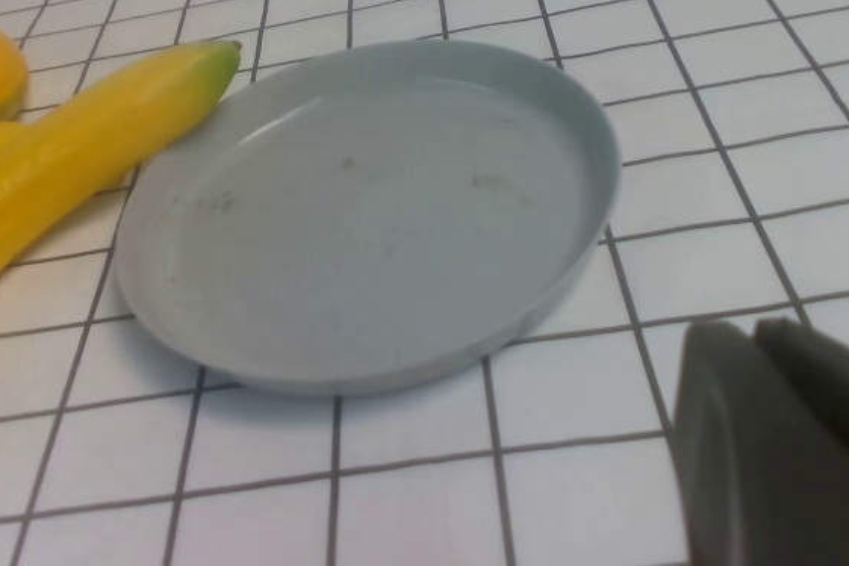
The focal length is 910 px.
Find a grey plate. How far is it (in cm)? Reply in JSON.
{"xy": [389, 206], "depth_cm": 34.2}
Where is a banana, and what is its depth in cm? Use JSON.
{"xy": [153, 100], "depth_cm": 36.7}
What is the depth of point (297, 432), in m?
0.276
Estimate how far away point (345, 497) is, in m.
0.256
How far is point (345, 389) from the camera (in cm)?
27.2
